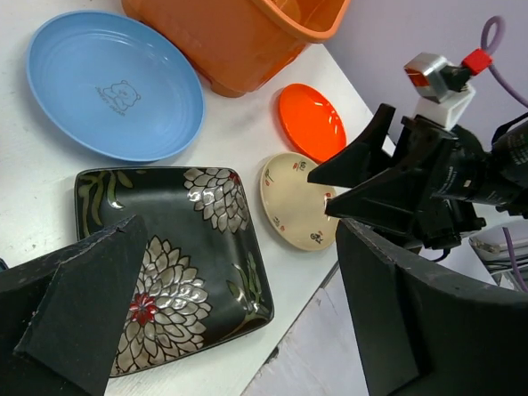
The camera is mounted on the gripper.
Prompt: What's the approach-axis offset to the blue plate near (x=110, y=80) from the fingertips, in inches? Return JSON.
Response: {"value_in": 10.9}

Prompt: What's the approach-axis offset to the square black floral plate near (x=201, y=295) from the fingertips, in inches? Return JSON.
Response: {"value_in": 2.5}

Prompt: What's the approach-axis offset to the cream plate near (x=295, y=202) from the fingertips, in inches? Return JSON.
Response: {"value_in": 8.9}

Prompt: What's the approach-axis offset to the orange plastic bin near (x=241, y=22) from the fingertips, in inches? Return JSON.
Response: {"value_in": 12.4}

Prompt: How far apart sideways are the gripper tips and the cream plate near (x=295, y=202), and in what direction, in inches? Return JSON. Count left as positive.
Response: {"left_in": -2.7}

